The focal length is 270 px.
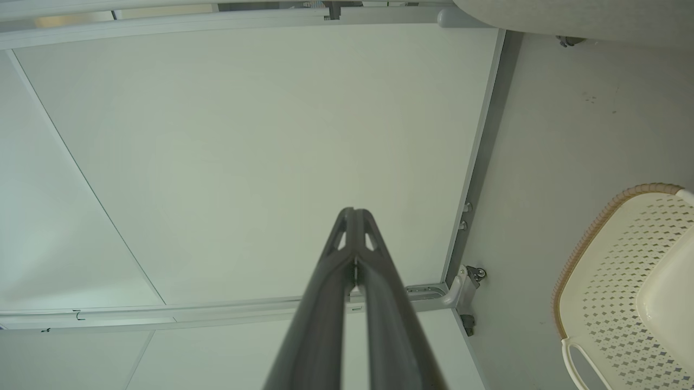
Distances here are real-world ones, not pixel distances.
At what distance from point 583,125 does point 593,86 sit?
7.5cm

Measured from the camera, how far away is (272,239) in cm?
93.6

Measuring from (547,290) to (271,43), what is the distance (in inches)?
35.20

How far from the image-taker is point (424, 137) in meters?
0.772

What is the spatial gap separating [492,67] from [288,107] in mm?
543

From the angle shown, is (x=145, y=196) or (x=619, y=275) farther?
(x=145, y=196)

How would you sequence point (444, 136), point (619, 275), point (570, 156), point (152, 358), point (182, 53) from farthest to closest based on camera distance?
point (152, 358)
point (444, 136)
point (182, 53)
point (570, 156)
point (619, 275)

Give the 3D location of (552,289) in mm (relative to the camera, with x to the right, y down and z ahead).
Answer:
(494, 229, 624)

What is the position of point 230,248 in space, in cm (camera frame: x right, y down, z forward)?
(-41.2, 19.4, 94.8)

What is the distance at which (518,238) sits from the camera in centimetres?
73.2

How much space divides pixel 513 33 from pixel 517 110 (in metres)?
0.194

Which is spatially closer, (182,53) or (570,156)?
(570,156)

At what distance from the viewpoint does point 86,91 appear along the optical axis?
2.113 feet

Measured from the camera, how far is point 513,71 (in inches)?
27.64

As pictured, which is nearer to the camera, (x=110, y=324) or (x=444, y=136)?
(x=444, y=136)

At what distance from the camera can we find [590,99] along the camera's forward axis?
0.492 meters

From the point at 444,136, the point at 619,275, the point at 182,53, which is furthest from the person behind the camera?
the point at 444,136

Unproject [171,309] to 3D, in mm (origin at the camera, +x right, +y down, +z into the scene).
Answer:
(-719, 476, 1078)

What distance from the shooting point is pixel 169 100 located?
0.674 meters

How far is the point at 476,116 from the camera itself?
2.450ft

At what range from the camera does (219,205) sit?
0.849 metres

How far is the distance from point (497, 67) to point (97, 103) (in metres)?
1.085

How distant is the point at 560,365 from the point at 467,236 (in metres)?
0.481
